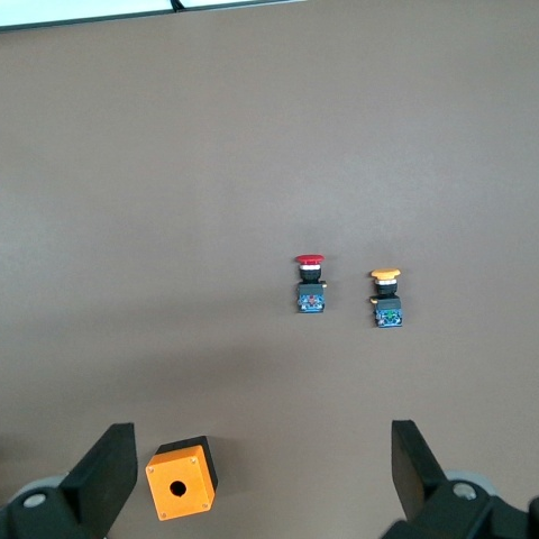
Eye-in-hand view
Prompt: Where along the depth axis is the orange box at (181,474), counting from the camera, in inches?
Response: 22.5

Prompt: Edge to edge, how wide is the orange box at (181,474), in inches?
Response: 3.4

